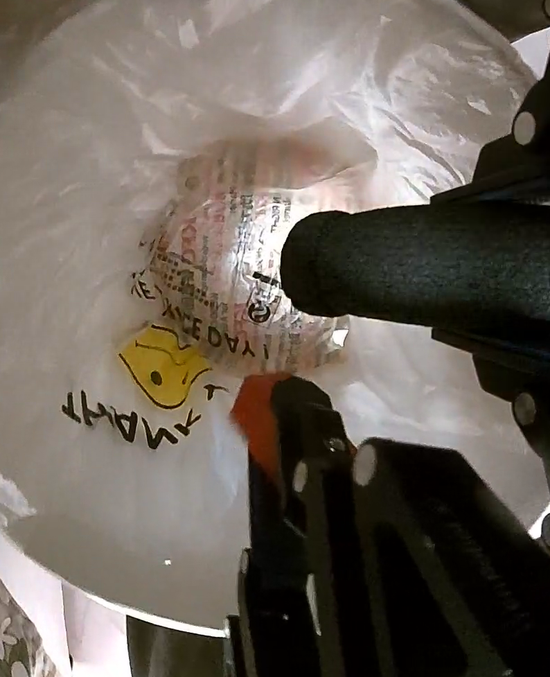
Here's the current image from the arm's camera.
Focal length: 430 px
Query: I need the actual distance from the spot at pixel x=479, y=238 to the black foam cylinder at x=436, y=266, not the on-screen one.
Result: Around 12 mm.
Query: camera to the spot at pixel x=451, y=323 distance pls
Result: Its depth is about 94 mm.
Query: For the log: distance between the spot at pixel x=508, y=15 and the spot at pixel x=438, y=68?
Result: Close to 101 mm.
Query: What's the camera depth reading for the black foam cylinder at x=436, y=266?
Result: The camera is 88 mm from the black foam cylinder at x=436, y=266.
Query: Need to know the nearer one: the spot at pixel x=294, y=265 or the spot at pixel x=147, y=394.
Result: The spot at pixel x=294, y=265, by the look of it.
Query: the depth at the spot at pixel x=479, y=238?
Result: It's about 81 mm away.
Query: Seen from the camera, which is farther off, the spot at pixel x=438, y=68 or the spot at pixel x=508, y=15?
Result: That would be the spot at pixel x=508, y=15.
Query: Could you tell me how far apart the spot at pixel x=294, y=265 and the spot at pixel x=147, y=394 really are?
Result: 188 mm
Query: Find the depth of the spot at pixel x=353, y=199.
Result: It's 331 mm away.
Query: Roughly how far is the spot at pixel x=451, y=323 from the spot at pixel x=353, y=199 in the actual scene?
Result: Close to 263 mm.
